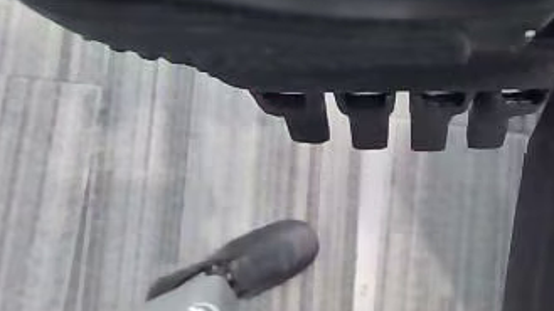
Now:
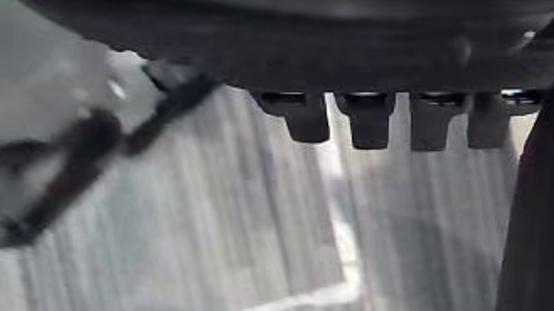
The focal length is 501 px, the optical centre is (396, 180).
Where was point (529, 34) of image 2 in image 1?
on the gripper
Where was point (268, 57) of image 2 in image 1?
on the gripper
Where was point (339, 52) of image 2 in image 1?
on the gripper
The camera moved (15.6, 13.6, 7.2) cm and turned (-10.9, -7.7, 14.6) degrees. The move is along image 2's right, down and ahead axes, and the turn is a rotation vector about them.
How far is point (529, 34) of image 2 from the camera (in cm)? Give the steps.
Match in image 1: it moves with the camera, so can't triangulate
Depth ≈ 6.2 cm
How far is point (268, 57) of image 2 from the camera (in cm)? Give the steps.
Match in image 1: it moves with the camera, so can't triangulate
Depth ≈ 7.2 cm
